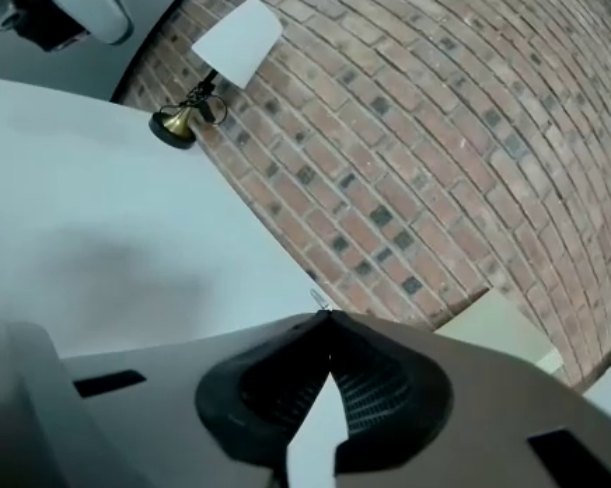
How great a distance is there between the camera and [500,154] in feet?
1.087

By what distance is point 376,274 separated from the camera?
50.1 cm

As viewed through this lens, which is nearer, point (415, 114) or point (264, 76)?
point (415, 114)

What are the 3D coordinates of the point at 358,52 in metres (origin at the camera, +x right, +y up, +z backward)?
(0.115, 0.442, -0.358)

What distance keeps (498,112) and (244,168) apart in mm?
648

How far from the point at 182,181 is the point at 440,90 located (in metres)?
0.607

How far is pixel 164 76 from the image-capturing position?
0.533 meters

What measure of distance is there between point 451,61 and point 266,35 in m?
0.432

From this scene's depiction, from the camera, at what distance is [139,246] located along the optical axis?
0.264 m

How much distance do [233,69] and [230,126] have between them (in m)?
0.170

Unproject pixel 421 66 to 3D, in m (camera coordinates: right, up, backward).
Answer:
(0.257, 0.392, -0.327)

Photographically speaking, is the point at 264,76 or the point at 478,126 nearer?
the point at 478,126

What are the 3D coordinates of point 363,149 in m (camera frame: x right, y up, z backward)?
(0.129, 0.209, -0.426)

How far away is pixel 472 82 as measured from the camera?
30.0 centimetres

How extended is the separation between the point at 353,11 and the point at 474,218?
0.594m

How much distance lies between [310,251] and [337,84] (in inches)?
16.26

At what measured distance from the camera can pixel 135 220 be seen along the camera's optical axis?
0.278m

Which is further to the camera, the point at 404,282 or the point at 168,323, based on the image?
the point at 404,282

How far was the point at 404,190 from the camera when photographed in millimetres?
425

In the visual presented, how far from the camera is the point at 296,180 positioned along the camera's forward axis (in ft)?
1.623

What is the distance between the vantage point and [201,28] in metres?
0.446
